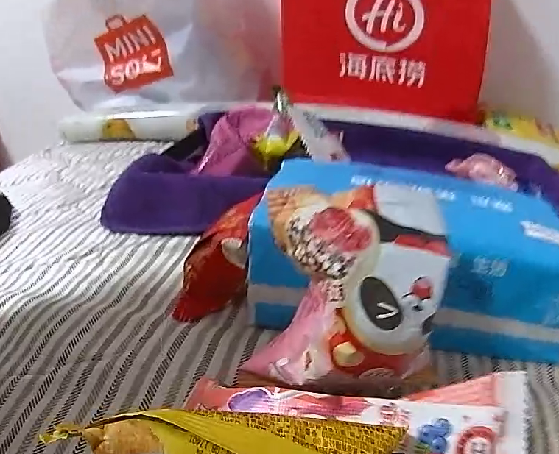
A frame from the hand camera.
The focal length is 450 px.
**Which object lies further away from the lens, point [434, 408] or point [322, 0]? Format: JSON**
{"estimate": "point [322, 0]"}

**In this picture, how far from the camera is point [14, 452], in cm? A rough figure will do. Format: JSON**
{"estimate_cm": 13}

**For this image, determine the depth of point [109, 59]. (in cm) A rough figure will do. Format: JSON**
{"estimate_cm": 50}

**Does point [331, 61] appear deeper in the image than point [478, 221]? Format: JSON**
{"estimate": true}

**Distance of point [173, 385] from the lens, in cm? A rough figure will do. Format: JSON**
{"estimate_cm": 17}

